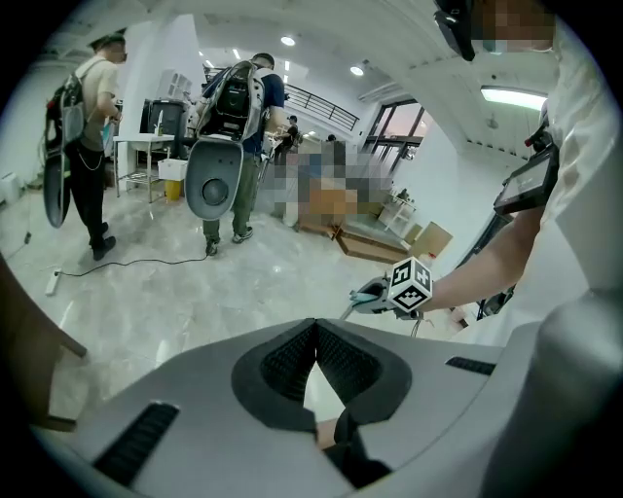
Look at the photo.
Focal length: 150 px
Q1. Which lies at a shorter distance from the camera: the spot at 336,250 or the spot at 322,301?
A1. spot at 322,301

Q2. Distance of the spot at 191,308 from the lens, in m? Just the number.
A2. 0.76

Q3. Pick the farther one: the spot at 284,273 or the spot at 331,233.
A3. spot at 331,233

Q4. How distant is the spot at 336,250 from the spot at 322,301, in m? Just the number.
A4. 0.97

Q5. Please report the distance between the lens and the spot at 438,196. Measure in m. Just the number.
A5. 2.64

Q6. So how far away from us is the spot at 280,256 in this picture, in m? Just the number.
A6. 1.54

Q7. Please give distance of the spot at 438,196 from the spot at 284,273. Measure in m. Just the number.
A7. 3.59

